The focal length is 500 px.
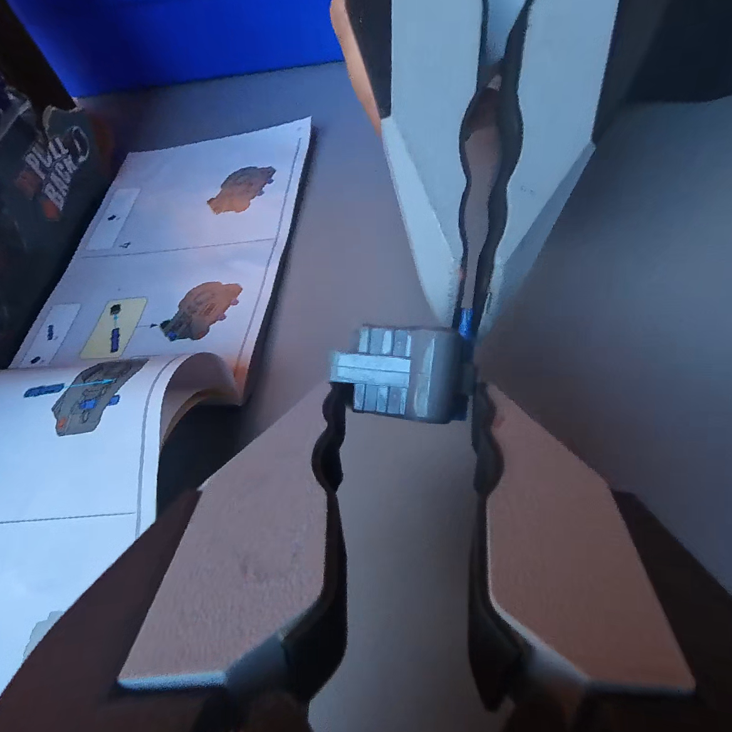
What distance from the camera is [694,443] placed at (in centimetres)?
16.3

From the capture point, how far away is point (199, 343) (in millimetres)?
243

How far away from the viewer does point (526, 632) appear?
2.44 inches

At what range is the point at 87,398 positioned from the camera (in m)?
0.180

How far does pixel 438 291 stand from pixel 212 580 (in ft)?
0.362

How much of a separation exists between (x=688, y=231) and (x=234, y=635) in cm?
24.1

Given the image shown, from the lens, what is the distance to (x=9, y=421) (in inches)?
7.35

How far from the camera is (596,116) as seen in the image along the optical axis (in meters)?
0.149

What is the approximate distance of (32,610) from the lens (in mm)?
154

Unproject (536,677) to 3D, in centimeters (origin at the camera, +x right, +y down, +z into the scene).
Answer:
(2.3, 4.2, 6.0)

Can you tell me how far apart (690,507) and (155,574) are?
0.515ft

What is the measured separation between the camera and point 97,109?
0.417 meters

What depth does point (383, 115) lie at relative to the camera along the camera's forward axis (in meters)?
0.153

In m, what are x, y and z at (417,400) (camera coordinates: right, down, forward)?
(0.014, 0.010, 0.125)

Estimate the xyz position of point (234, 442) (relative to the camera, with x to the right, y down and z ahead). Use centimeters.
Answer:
(-5.2, 3.4, 20.8)
